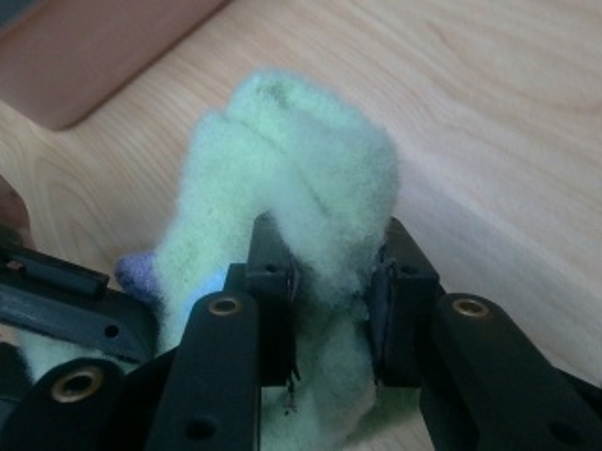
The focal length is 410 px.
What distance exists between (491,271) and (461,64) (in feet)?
0.362

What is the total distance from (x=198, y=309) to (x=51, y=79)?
243 mm

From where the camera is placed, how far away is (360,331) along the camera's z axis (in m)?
0.085

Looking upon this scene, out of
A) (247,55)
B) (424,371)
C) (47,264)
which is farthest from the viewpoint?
(247,55)

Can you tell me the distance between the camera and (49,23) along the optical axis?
219 millimetres

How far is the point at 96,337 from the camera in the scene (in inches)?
3.38

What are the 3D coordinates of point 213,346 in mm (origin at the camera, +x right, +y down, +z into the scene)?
(-13, 18, 59)

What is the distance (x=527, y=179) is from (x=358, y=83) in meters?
0.099

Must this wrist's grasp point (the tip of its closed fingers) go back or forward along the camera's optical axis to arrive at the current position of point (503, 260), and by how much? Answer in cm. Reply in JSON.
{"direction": "forward", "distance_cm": 5.5}

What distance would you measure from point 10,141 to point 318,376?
1.013 ft

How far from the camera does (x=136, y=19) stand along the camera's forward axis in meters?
0.249

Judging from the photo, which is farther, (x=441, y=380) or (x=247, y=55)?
(x=247, y=55)

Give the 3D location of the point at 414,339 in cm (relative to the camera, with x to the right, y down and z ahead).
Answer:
(2.1, 2.1, 7.6)

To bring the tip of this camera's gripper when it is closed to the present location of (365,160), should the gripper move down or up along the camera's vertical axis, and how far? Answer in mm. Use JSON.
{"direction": "up", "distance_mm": 20}

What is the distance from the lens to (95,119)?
0.889 feet

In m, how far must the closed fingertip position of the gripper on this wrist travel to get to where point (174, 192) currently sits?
0.139

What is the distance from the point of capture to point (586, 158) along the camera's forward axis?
0.577 feet

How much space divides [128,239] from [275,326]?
0.173 m

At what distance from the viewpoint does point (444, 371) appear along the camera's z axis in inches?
2.54

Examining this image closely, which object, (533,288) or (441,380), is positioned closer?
(441,380)

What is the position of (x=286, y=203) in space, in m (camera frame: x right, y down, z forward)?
(-0.003, -0.005, 0.085)

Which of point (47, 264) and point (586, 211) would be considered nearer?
point (47, 264)

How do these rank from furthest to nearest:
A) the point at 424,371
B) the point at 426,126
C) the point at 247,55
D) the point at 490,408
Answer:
the point at 247,55 → the point at 426,126 → the point at 424,371 → the point at 490,408

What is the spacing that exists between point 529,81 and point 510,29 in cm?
3.6

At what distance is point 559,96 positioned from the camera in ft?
0.626

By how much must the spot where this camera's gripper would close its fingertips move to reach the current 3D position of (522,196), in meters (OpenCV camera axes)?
(0.089, -0.019, 0.064)

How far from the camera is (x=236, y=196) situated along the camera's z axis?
0.295 feet
